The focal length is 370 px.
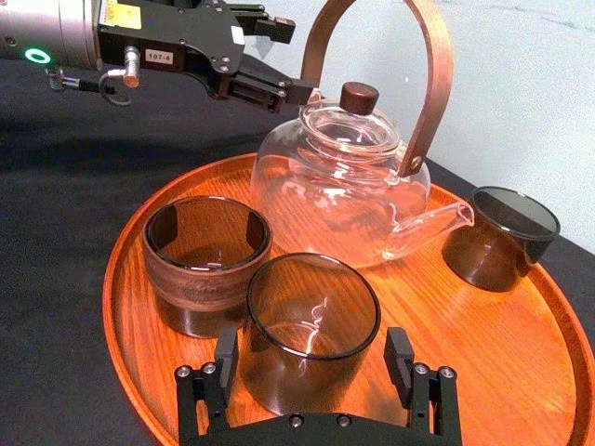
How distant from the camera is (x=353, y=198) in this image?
0.820 ft

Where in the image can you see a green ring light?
(37, 56)

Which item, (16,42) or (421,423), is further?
(16,42)

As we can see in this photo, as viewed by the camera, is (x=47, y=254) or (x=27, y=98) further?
(x=27, y=98)

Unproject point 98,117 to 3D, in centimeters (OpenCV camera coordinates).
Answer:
(-24.3, -13.4, 43.7)

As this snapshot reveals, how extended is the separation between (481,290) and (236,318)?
20.0 cm

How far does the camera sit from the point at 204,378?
149 millimetres

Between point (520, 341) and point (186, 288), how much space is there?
0.756ft

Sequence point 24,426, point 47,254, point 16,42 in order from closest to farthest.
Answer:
point 24,426 < point 16,42 < point 47,254

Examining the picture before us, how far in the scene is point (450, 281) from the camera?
0.30 meters

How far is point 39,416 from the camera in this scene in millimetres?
177

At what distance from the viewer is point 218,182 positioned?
1.162 ft

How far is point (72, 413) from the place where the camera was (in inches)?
7.09

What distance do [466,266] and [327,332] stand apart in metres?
0.14

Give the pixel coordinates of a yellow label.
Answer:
(116, 12)

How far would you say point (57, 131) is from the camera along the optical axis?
0.40 metres

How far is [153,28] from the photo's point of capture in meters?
0.24

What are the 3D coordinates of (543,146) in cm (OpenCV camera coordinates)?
(26.3, -8.9, 39.2)

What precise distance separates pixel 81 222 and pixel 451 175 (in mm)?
412
